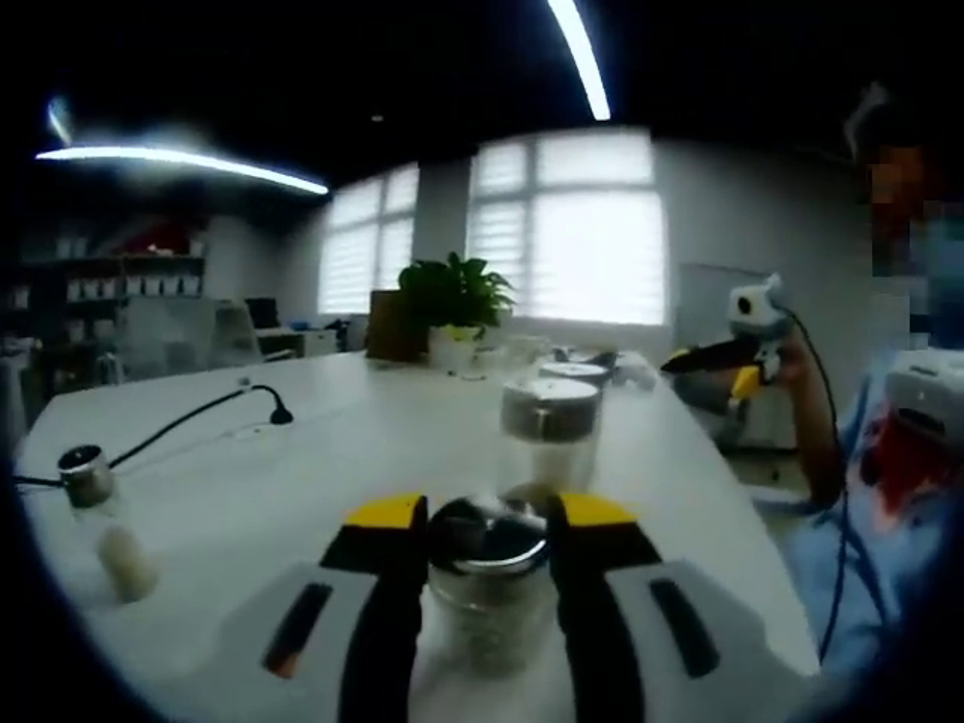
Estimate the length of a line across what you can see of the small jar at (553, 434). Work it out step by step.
Real size: about 5.2 cm
Edge pixels: (501, 433), (593, 436)
Size in the image = sqrt((593 - 501)^2 + (436 - 433)^2) = 92 px
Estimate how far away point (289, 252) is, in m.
4.216
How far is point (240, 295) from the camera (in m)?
3.672
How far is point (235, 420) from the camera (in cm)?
36.3
